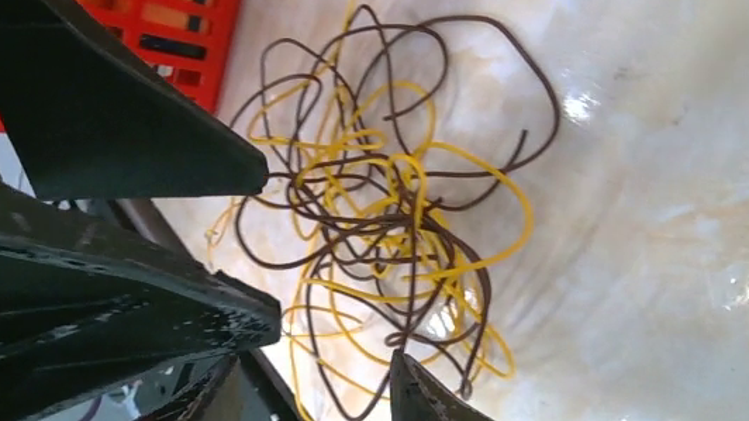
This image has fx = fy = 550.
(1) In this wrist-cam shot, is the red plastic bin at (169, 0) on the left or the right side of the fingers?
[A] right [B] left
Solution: [B] left
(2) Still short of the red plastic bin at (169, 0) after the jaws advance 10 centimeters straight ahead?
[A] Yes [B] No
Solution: [A] Yes
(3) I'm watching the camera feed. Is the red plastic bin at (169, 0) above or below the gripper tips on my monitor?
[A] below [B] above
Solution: [B] above
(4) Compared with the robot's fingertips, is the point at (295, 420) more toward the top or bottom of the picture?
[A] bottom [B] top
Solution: [A] bottom
